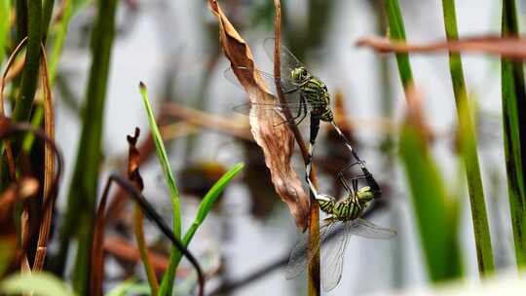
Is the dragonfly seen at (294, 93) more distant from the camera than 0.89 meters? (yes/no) No.
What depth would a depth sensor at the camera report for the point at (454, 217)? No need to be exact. 0.31 meters.
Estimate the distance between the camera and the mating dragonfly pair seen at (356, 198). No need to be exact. 0.51 meters.
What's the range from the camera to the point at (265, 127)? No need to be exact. 0.47 meters.
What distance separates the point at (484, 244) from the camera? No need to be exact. 0.44 meters.
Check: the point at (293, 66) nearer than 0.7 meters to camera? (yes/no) Yes.
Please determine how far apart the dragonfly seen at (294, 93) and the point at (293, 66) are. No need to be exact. 0.03 meters.
